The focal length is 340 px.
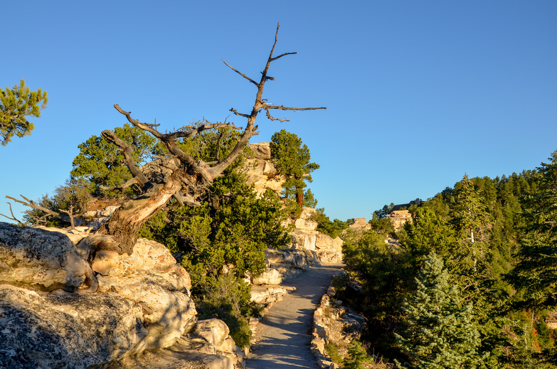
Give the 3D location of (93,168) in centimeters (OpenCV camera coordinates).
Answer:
(-1551, -139, 2889)

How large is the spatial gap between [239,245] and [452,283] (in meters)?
12.5

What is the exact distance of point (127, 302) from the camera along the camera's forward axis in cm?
623

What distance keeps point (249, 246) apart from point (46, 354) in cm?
1522

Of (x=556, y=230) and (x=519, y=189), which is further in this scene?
(x=519, y=189)

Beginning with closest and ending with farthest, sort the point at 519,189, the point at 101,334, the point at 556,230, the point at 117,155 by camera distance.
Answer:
the point at 101,334 → the point at 556,230 → the point at 117,155 → the point at 519,189

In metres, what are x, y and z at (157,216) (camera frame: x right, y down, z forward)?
(-6.27, 1.65, 17.88)

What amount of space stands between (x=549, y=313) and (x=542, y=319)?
156cm

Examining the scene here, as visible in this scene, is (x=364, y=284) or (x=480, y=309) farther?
(x=364, y=284)

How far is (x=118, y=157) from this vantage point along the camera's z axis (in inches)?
1078

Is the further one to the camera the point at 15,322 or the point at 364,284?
the point at 364,284

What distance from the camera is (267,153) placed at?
157 feet

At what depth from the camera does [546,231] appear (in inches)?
768

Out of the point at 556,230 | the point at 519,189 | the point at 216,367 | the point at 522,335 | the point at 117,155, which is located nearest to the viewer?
the point at 216,367

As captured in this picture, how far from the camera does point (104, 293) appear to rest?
6.10 m

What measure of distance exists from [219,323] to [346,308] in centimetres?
1576

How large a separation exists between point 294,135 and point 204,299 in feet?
116

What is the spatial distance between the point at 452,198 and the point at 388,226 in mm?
35012

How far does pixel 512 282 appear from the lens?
17.7m

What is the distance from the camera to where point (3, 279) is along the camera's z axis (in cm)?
476

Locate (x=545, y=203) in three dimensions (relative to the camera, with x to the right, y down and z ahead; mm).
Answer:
(16694, 1173, 21405)

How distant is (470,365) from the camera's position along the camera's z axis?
13.4 meters

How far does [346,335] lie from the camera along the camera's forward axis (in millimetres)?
18834
